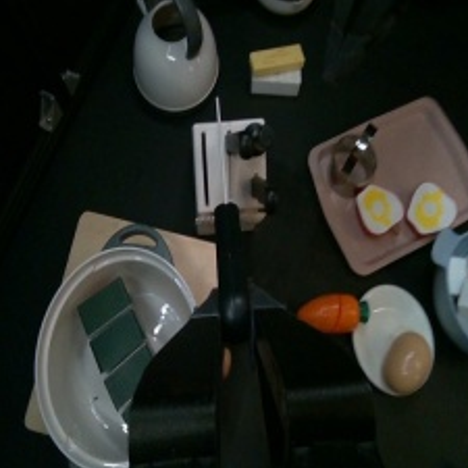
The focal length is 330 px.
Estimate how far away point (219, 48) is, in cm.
47.8
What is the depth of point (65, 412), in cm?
22.6
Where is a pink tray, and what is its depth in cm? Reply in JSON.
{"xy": [417, 142], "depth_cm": 44.7}
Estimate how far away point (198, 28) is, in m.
0.376
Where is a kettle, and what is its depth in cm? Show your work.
Pixel: (175, 61)
Endpoints: (134, 47), (215, 47)
Span in the image = 215 - 134 = 81 px
True span ≈ 10.5 cm
Distance = focal length × true span / span in the image = 330 × 10.5 / 81 = 42.8 cm
